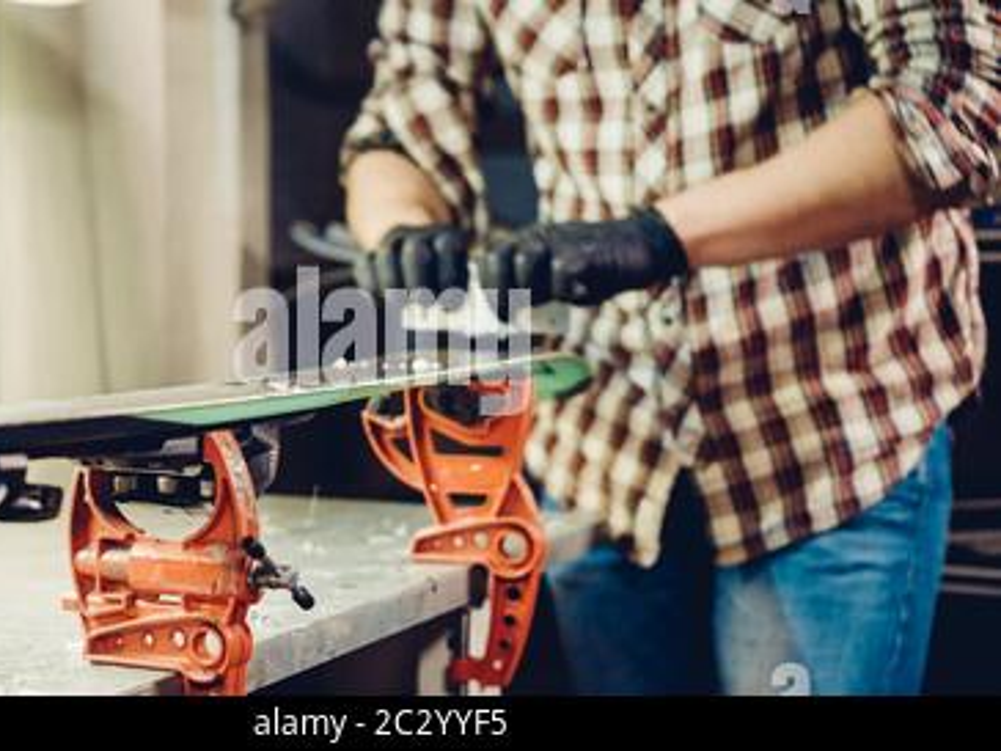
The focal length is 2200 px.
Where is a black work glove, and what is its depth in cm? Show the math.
Location: (584, 259)
Edge pixels: (482, 273), (683, 248)
Size in the image = sqrt((683 - 482)^2 + (273 - 248)^2) = 203 px
Real size: about 17.2 cm
Depth = focal length * real size / size in the image = 2200 * 17.2 / 203 = 186.4 cm
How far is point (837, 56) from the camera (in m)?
1.97
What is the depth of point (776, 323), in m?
2.00
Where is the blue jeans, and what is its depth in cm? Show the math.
Location: (765, 603)
Edge pixels: (565, 642), (941, 568)
Size in the image = sqrt((941 - 565)^2 + (642 - 568)^2) = 383 px
Real size: about 35.0 cm
Depth = focal length * real size / size in the image = 2200 * 35.0 / 383 = 201.0 cm
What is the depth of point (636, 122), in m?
2.06
